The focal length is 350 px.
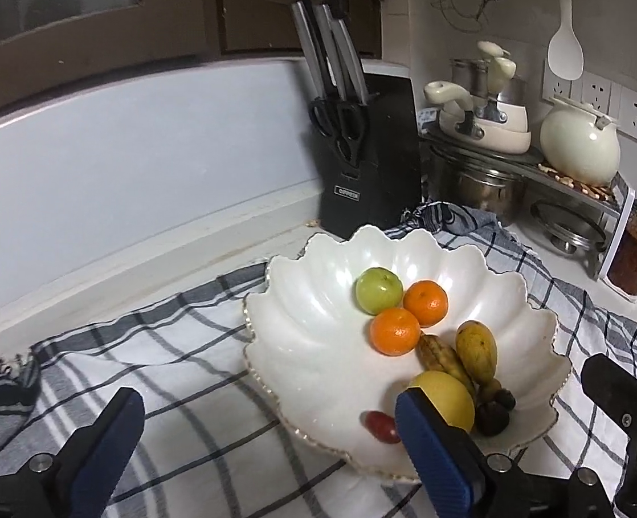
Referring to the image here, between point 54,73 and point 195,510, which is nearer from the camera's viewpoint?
point 195,510

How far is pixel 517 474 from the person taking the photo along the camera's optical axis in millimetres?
63

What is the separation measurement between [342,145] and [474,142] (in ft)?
0.818

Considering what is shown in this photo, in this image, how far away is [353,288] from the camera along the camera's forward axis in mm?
376

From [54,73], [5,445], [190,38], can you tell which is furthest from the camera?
[190,38]

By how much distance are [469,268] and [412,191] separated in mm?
201

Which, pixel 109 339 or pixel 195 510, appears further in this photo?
pixel 109 339

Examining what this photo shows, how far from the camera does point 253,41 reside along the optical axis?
435 millimetres

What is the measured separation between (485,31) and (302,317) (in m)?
0.645

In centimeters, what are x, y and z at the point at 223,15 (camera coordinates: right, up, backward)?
(-11.4, 33.9, -38.6)

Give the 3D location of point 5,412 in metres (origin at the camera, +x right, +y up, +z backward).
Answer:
(-0.295, -0.141, -0.210)

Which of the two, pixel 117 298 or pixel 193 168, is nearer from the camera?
pixel 117 298

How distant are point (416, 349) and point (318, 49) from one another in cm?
34.8

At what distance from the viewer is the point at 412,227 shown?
52.1 centimetres

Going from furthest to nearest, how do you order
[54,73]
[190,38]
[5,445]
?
1. [190,38]
2. [54,73]
3. [5,445]

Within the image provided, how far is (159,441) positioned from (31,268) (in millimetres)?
238

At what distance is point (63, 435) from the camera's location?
21.9 cm

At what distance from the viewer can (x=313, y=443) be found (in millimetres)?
181

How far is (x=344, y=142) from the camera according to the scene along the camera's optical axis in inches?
17.50

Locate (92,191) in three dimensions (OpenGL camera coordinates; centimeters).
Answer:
(-23.6, 7.8, -31.4)

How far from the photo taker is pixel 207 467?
221mm

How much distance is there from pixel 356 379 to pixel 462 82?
52.0cm

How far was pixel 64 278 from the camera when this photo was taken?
321mm
